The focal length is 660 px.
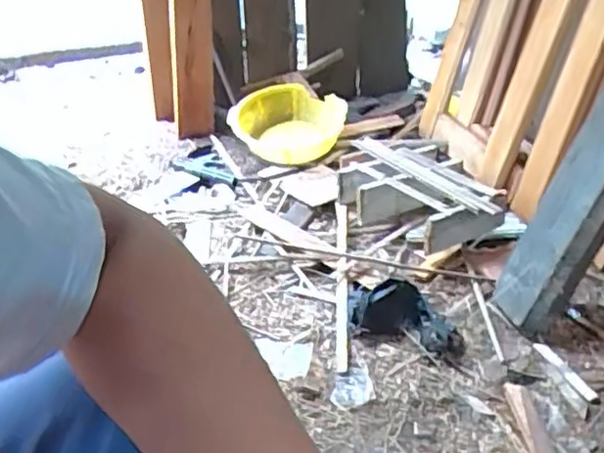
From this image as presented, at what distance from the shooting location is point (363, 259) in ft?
4.197

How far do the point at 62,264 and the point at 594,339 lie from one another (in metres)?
1.036

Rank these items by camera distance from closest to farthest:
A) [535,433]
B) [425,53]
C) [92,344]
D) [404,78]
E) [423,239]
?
[92,344], [535,433], [423,239], [404,78], [425,53]

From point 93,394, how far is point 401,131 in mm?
1522

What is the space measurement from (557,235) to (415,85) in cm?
110.2

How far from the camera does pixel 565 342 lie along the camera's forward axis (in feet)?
3.703

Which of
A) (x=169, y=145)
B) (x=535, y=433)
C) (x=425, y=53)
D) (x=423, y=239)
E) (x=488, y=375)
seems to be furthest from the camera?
(x=425, y=53)

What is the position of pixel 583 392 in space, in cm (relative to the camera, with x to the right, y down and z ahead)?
(43.7, 25.8, 102.7)

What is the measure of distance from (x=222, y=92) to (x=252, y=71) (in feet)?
0.447

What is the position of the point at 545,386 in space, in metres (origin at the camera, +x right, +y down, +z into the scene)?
(0.380, 0.250, 1.031)

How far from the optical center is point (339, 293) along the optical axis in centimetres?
121.9

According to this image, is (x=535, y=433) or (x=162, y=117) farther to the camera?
(x=162, y=117)

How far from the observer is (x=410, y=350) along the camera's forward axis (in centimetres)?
108.7

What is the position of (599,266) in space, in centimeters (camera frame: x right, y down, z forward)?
(57.6, 7.8, 128.0)

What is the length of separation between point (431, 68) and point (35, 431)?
7.665 feet

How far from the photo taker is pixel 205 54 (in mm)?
1634

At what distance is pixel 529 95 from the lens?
4.929ft

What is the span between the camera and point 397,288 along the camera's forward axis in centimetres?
111.0

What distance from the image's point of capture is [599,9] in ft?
4.143

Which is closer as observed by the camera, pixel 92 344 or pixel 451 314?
pixel 92 344

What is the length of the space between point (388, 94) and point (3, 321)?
186.5 centimetres

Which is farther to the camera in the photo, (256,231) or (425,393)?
(256,231)

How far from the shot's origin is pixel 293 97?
173.1 centimetres
